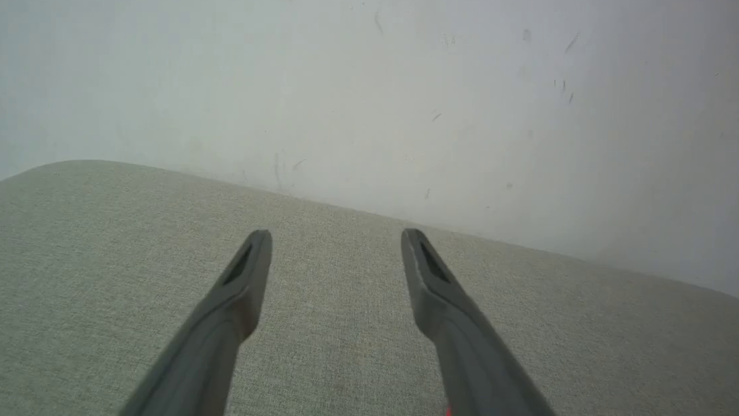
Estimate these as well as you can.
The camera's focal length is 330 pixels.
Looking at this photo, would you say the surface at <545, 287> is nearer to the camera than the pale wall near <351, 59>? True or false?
True.
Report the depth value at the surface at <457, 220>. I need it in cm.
59.9 cm.
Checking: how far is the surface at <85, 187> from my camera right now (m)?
0.346 m.
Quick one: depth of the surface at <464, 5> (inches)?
17.0 in.
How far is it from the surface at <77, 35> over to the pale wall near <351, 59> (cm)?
42.4 cm.
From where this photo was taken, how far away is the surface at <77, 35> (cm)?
45.2 cm.
